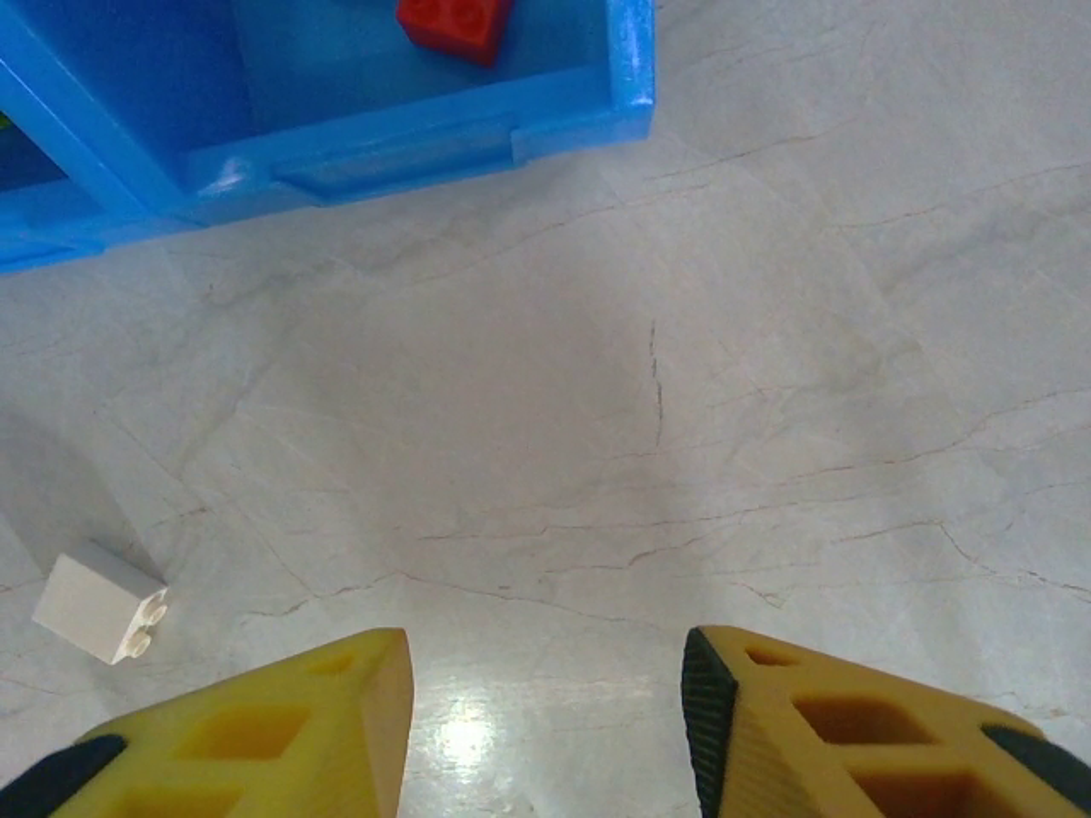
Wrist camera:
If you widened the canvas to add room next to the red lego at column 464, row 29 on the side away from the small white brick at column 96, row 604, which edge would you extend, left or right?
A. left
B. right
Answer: B
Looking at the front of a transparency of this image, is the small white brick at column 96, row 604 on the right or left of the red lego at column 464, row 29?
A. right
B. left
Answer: B
